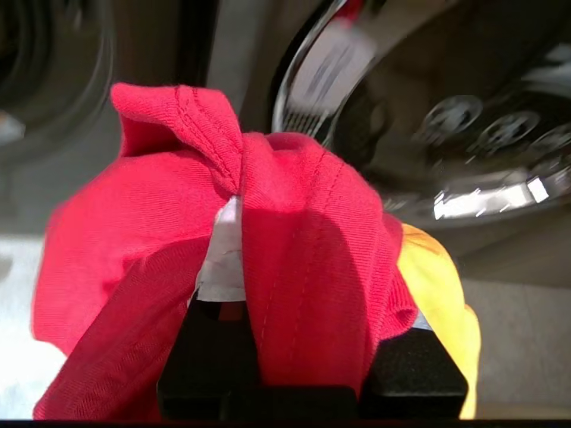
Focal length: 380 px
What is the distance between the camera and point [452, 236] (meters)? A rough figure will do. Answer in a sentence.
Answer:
In camera coordinates, point [452, 236] has a depth of 0.74 meters.
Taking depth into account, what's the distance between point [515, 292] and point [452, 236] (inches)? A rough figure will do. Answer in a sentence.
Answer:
The distance of point [515, 292] from point [452, 236] is about 21 inches.
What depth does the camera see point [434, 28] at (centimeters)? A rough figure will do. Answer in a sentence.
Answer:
The estimated depth of point [434, 28] from the camera is 35 centimeters.
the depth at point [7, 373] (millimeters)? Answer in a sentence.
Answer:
The camera is separated from point [7, 373] by 692 millimeters.
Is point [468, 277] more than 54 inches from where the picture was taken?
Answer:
No
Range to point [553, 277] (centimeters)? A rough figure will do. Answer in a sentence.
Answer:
In camera coordinates, point [553, 277] has a depth of 104 centimeters.
